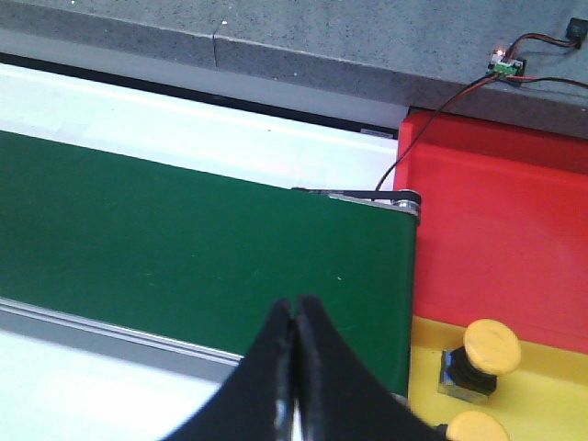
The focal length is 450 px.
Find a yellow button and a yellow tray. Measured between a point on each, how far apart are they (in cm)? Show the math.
Yellow button: pixel (492, 346), depth ≈ 30.6 cm
Yellow tray: pixel (539, 401), depth ≈ 35.8 cm
Gap in the image plane ≈ 8.4 cm
Depth gap = 35.8 - 30.6 = 5.2 cm
Distance = √(gap in the image plane² + depth gap²) = √(8.4² + 5.2²) = 9.9 cm
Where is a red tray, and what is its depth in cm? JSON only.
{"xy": [503, 243], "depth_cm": 45.0}
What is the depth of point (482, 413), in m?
0.277
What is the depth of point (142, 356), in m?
0.367
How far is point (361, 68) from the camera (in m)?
0.464
